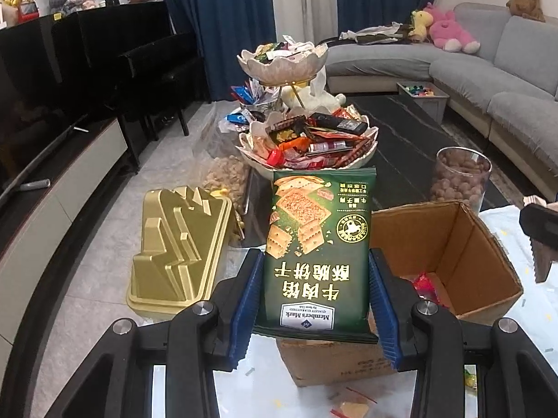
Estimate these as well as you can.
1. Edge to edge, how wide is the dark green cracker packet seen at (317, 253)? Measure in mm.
43
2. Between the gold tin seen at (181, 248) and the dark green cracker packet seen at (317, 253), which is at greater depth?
gold tin
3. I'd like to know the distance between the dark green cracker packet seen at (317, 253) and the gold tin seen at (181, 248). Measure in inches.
9.8
